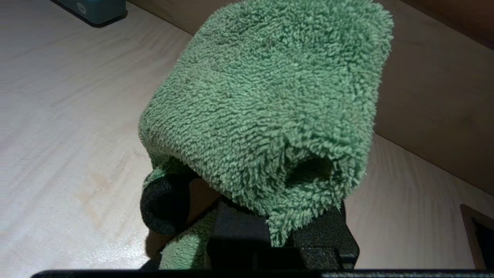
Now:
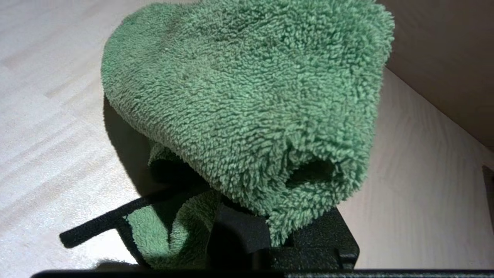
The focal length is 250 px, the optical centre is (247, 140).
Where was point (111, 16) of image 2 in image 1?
[24, 149]
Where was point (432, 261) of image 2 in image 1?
out of view
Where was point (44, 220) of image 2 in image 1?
out of view
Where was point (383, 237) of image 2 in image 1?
out of view
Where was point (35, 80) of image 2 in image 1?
out of view
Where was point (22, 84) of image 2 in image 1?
out of view
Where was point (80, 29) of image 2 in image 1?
out of view
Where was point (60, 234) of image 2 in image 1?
out of view
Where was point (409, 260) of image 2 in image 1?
out of view
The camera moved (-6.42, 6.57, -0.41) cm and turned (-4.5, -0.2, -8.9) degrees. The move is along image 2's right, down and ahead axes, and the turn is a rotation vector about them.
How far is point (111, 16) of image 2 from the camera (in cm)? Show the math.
Same point in image 1: (24, 149)
Lens distortion: small
Without the rotation = (24, 149) rotated by (4.5, 0.2, 8.9) degrees = (27, 95)
Parallax in x = 27 - 111 = -84 px
Pixels from centre = 27 - 247 = -220 px
Depth = (focal length * move right - pixels from centre * move ahead) / parallax = (250 * (-6.42) - (-220) * (-0.41)) / (-84) = (-1605 - 90.2) / (-84) = -1695.2 / (-84) = 20.2 cm
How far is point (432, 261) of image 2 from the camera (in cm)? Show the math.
Same point in image 1: out of view, so can't triangulate
Estimated depth ~ 22.1 cm
